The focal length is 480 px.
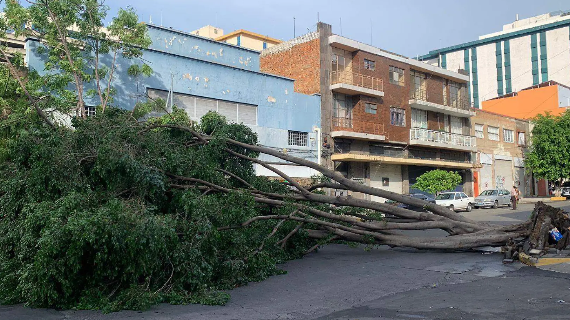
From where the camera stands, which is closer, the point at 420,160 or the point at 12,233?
the point at 12,233

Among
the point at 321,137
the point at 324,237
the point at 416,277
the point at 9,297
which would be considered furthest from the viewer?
the point at 321,137

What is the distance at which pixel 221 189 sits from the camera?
10379 mm

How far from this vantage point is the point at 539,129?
43155 mm

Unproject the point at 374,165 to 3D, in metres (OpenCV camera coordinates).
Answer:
(6.51, 0.37, 35.02)

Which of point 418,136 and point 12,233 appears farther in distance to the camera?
point 418,136

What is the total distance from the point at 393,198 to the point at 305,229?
2397mm

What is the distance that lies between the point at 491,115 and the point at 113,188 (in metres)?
44.6

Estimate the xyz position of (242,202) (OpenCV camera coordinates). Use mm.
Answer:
(-870, 870, 9692)

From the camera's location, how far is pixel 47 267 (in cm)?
694

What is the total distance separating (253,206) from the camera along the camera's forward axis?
9976 mm

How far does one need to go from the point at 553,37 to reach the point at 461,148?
45190mm

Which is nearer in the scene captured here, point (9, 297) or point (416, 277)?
point (9, 297)

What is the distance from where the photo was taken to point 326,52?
32.5 metres

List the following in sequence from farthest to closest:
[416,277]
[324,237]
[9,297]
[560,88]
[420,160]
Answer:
[560,88], [420,160], [324,237], [416,277], [9,297]

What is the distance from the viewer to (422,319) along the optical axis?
20.8 ft

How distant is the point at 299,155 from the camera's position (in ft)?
91.6

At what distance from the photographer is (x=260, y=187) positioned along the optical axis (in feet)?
41.3

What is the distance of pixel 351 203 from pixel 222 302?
18.3ft

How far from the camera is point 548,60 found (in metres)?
75.1

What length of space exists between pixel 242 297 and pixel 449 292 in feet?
11.5

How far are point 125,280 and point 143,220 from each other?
3.39 ft

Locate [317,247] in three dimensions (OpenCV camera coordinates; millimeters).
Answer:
(864, 2347, 12825)
